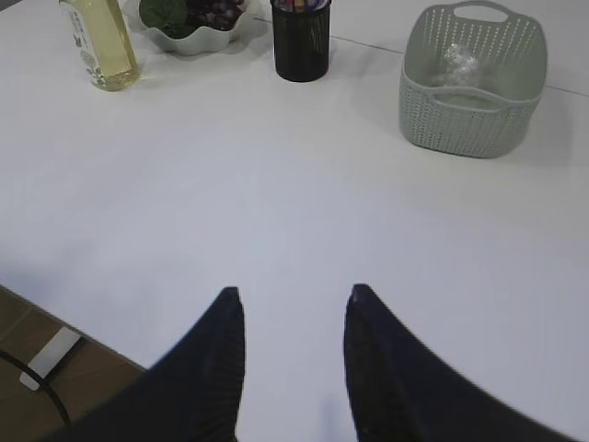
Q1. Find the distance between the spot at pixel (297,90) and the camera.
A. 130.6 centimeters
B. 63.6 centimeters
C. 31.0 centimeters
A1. B.

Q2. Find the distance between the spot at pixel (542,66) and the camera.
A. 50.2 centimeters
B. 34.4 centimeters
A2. A.

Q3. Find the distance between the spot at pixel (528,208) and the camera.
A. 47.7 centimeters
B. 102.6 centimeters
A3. A.

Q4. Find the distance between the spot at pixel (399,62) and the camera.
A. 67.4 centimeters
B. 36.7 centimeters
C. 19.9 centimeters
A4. A.

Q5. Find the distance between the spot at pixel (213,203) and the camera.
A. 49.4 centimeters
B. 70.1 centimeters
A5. A.

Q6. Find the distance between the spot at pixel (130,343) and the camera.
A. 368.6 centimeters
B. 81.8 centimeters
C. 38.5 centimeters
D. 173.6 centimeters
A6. C.

